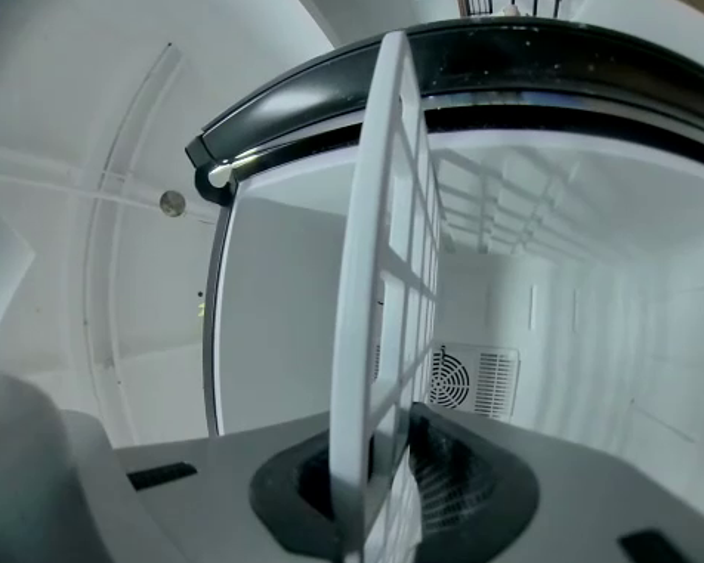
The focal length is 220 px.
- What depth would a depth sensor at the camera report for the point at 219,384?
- The point at 219,384 sits about 6.5 inches away.
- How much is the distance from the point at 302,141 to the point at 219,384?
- They're about 7.6 inches apart.
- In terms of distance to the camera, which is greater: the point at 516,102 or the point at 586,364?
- The point at 586,364 lies farther out.
